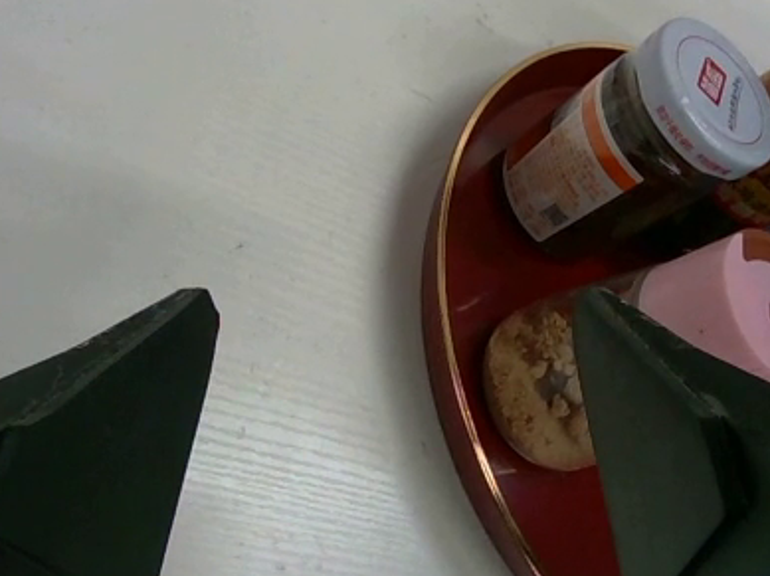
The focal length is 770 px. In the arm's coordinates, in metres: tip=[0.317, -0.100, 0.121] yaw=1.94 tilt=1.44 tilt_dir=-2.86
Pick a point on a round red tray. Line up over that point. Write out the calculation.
Round red tray: at (545, 521)
Spot straight below the gripper: (202, 434)
Offset right in the image ≈ 0.125 m
Offset up in the image ≈ -0.015 m
Image right, in the arm's axes = (cos(yaw), sin(yaw)) = (cos(1.94), sin(1.94)) = (-0.361, 0.933)
Image up, in the arm's axes = (-sin(yaw), cos(yaw)) = (-0.933, -0.361)
Move = offset right × image right + offset up × image up = 0.125 × (-0.361, 0.933) + (-0.015) × (-0.933, -0.361) = (-0.031, 0.122) m
Target = tip + move = (0.317, -0.100) + (-0.031, 0.122) = (0.286, 0.022) m
Distance to move = √((-0.031)² + 0.122²) = 0.126 m
Lined up already (within 0.02 m)? 0.126 ≥ 0.02, so no
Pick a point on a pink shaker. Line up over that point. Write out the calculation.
Pink shaker: at (739, 297)
Spot straight below the gripper: (202, 434)
Offset right in the image ≈ 0.107 m
Offset up in the image ≈ 0.026 m
Image right, in the arm's axes = (cos(yaw), sin(yaw)) = (cos(1.94), sin(1.94)) = (-0.361, 0.933)
Image up, in the arm's axes = (-sin(yaw), cos(yaw)) = (-0.933, -0.361)
Move = offset right × image right + offset up × image up = 0.107 × (-0.361, 0.933) + 0.026 × (-0.933, -0.361) = (-0.063, 0.090) m
Target = tip + move = (0.317, -0.100) + (-0.063, 0.090) = (0.254, -0.010) m
Distance to move = √((-0.063)² + 0.090²) = 0.110 m
Lined up already (within 0.02 m)? 0.110 ≥ 0.02, so no
